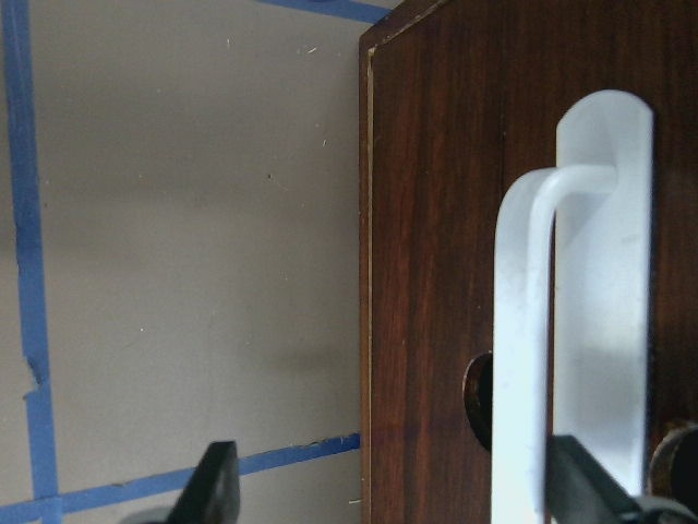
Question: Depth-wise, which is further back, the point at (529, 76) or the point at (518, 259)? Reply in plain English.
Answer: Between the point at (529, 76) and the point at (518, 259), the greater distance from the camera belongs to the point at (529, 76).

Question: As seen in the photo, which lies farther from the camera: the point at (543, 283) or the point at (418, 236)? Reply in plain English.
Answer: Of the point at (543, 283) and the point at (418, 236), the one farther from the camera is the point at (418, 236).

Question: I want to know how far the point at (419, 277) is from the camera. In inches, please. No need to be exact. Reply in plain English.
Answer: Relative to the camera, the point at (419, 277) sits at a depth of 9 inches.

